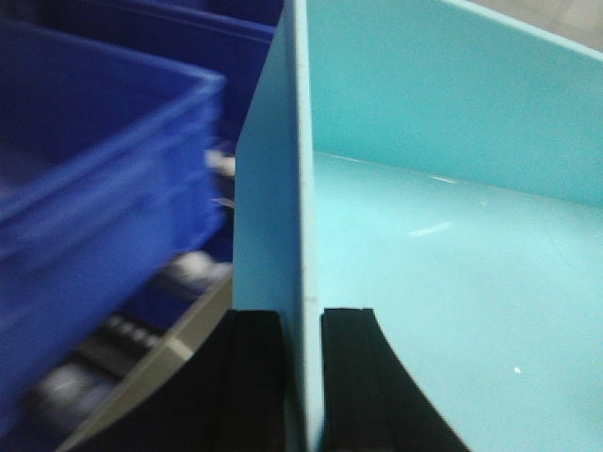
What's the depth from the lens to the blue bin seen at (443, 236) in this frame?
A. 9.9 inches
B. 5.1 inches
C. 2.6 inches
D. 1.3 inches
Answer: A
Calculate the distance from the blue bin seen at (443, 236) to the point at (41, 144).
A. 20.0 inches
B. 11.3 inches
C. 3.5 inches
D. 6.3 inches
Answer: A
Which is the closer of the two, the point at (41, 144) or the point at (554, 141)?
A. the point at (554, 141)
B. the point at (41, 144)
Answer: A
